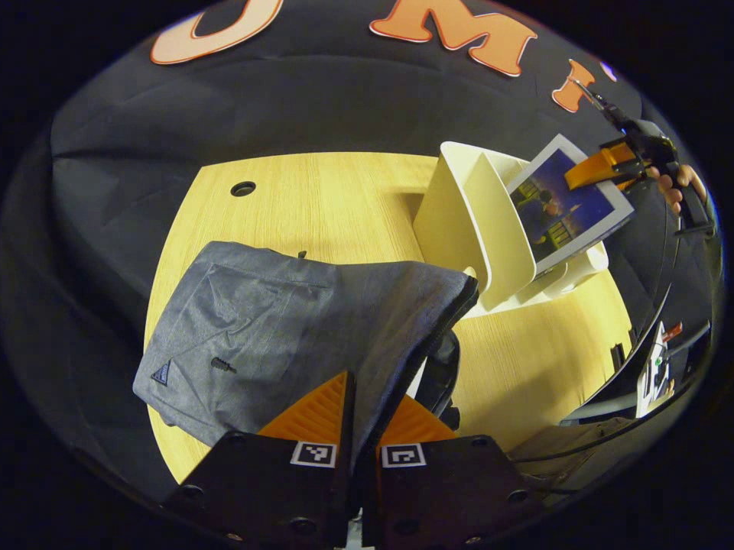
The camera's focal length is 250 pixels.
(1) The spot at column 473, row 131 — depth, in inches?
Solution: roughly 20.1 inches
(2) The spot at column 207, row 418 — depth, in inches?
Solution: roughly 8.0 inches
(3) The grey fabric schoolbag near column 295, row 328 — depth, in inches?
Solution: roughly 11.9 inches
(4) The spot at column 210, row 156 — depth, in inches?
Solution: roughly 17.9 inches
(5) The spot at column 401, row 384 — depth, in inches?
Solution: roughly 4.0 inches
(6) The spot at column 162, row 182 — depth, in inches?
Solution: roughly 18.0 inches
